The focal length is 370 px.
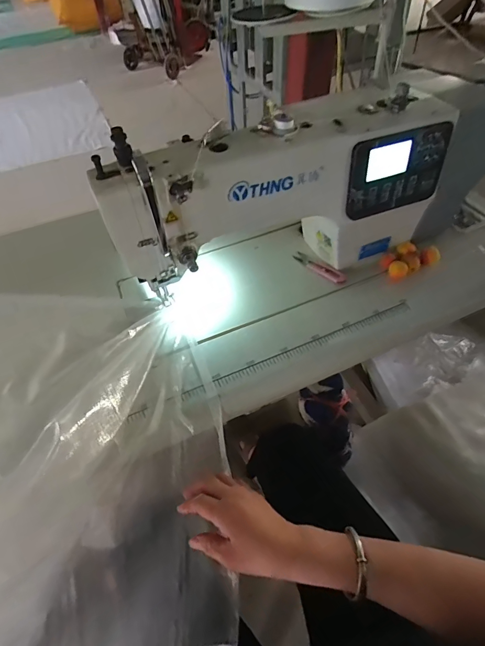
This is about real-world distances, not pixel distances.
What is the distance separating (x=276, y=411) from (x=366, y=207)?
67.1 cm

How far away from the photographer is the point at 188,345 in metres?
0.515

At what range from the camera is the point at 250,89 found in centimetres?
180.9

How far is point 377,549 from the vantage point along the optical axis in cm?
37.8

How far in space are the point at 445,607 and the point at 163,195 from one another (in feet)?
1.569

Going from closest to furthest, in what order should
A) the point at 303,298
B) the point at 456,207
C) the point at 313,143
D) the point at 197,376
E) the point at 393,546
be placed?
the point at 393,546
the point at 313,143
the point at 197,376
the point at 303,298
the point at 456,207

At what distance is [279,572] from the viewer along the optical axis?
37.6 cm

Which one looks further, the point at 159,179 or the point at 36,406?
the point at 36,406

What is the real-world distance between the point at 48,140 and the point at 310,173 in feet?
8.150

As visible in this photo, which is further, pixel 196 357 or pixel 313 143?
pixel 196 357

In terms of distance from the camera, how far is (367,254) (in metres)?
0.578

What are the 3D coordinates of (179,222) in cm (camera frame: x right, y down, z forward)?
(-7.3, -11.7, 43.2)

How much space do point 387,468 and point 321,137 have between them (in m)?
0.635

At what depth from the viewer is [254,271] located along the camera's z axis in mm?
634

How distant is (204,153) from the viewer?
16.26 inches

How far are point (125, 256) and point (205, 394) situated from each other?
0.651 ft

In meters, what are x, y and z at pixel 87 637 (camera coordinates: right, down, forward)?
(-0.179, 0.364, 0.431)

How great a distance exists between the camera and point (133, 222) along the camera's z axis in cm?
41.3

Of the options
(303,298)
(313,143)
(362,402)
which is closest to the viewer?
(313,143)

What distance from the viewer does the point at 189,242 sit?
456mm

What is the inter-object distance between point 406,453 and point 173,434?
1.674ft

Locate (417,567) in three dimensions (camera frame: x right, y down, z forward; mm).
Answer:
(168, 236, 359)

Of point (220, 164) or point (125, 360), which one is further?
point (125, 360)
